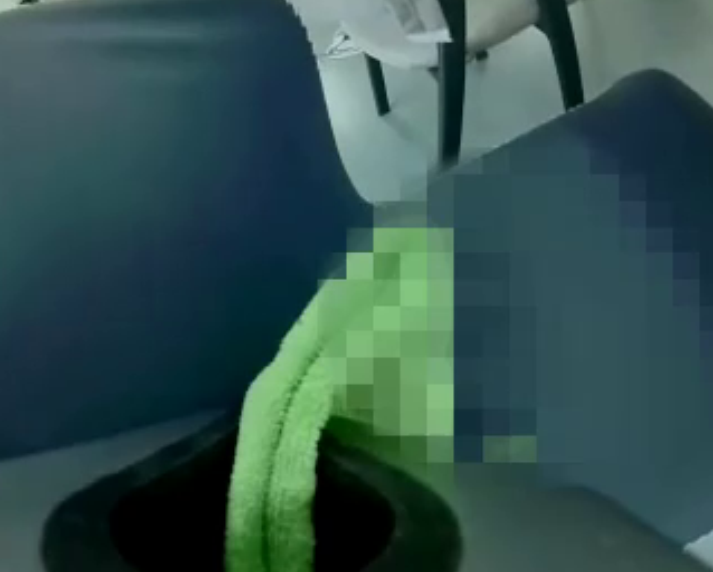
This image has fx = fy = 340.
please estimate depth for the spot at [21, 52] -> 7.4 cm
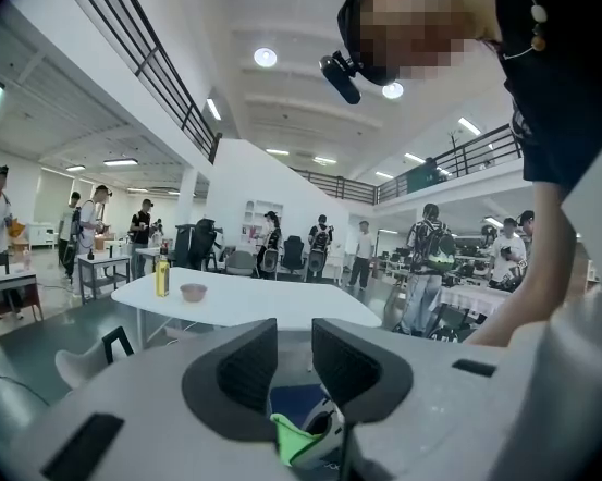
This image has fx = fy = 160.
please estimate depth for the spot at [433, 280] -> 174.2 cm
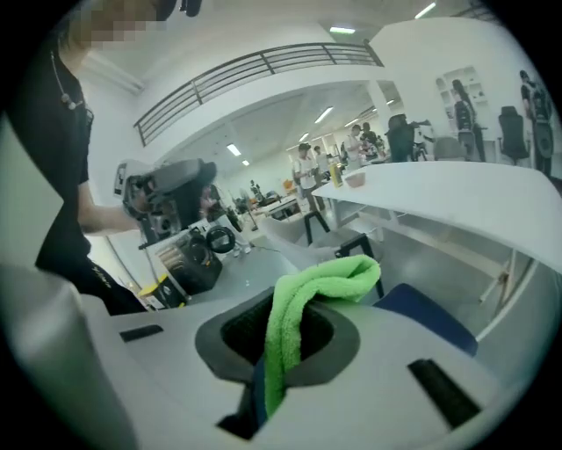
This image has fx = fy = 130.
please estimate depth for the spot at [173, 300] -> 130.4 cm
